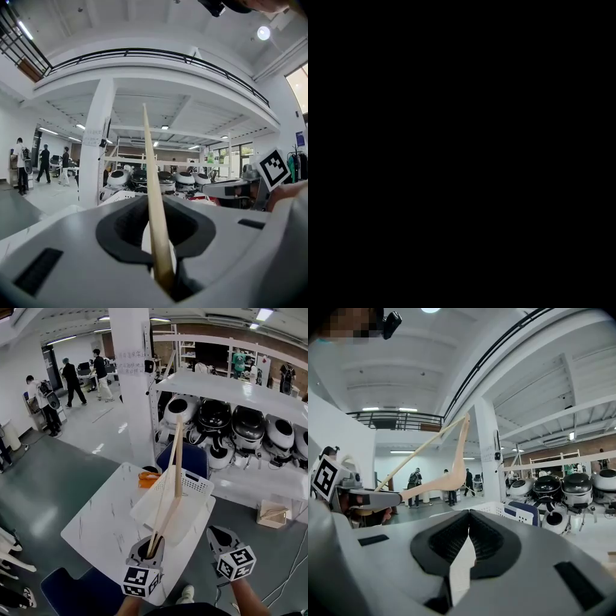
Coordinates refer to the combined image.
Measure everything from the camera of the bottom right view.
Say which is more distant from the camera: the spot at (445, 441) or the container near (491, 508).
spot at (445, 441)
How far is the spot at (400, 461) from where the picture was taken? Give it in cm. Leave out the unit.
374.9
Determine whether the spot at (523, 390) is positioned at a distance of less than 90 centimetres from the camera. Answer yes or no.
No
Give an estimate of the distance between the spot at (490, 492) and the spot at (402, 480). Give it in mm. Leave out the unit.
3941
